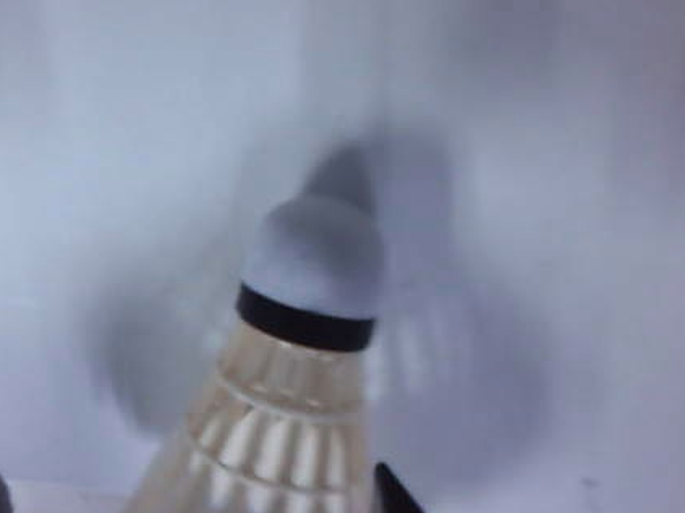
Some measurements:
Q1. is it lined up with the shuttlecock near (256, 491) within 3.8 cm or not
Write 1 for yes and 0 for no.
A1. 1

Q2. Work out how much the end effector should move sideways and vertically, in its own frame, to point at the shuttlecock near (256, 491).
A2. Right 0.3 in, down 0.8 in.

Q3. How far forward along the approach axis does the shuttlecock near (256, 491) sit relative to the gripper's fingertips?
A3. 0.5 in.

